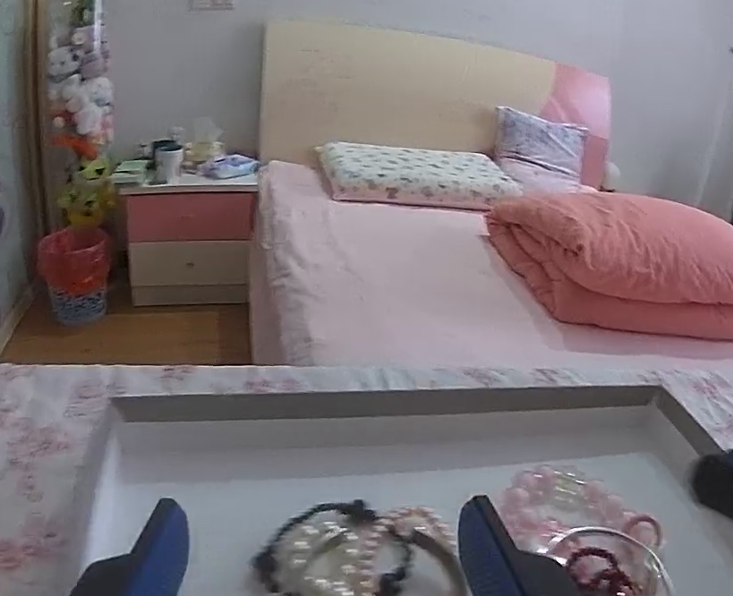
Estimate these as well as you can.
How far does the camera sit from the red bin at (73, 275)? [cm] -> roughly 160.4 centimetres
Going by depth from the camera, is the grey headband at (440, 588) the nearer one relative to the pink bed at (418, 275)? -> yes
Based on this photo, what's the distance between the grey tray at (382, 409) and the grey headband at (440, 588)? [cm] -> roughly 9.6 centimetres
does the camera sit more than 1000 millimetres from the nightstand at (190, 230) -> yes
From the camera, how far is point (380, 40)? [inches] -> roughly 74.9 inches
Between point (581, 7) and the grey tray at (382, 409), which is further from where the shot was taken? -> point (581, 7)
